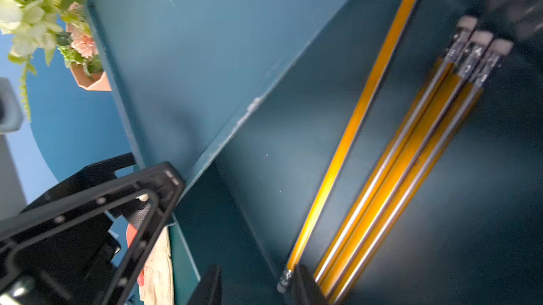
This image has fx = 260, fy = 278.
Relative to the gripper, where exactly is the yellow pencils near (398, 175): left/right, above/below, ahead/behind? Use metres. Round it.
Head 0.07 metres right, 0.01 metres up and 0.05 metres forward.
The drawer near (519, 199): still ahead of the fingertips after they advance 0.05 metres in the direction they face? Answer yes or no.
No.
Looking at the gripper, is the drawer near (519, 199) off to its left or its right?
Looks like right.
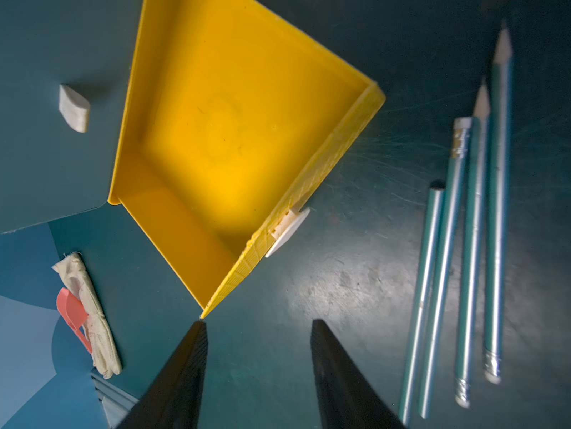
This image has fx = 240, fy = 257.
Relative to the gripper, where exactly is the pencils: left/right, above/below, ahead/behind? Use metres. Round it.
Head 0.12 metres right, 0.01 metres up and 0.05 metres forward.
